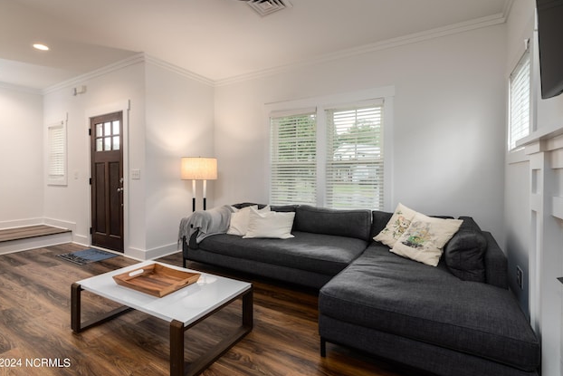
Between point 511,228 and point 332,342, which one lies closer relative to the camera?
point 332,342

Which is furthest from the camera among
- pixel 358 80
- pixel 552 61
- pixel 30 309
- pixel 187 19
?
pixel 358 80

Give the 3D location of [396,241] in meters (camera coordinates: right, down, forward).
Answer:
(1.07, 0.50, 2.59)

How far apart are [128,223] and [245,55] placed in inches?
109

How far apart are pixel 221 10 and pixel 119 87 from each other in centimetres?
214

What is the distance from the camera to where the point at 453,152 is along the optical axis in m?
2.96

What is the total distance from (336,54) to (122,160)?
10.6ft

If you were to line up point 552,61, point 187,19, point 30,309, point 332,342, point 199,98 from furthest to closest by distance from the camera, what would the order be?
point 199,98
point 187,19
point 30,309
point 332,342
point 552,61

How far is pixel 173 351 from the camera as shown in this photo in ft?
4.91

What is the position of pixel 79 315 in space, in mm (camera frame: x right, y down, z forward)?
(-1456, 918, 1985)

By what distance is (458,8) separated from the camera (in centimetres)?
262

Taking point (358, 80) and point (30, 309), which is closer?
point (30, 309)

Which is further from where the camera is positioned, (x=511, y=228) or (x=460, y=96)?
(x=460, y=96)

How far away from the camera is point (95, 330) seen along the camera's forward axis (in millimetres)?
2041

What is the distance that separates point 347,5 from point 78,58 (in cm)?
351

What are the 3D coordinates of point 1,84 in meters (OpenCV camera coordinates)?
(-4.83, -1.78, 4.73)

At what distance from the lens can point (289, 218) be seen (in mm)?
3278

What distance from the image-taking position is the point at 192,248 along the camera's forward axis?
10.8 feet

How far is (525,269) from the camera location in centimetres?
201

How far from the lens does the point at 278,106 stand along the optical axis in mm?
3957

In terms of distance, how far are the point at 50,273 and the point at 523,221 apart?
467 cm

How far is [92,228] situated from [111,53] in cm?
262

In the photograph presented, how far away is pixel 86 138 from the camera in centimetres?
437
